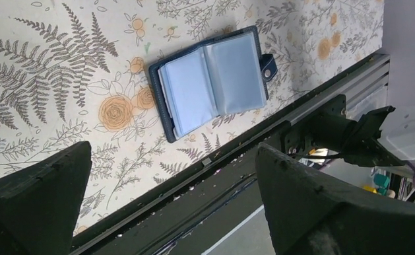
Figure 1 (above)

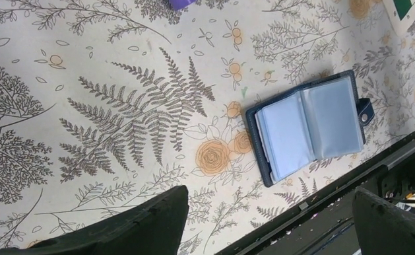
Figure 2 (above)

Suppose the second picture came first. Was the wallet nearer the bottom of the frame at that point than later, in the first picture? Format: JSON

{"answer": "yes"}

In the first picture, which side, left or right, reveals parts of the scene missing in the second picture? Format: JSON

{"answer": "right"}

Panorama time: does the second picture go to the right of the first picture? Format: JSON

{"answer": "no"}

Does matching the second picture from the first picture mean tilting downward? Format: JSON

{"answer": "no"}

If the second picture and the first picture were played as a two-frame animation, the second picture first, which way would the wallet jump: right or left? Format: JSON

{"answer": "left"}

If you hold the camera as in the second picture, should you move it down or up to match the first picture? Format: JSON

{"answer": "down"}

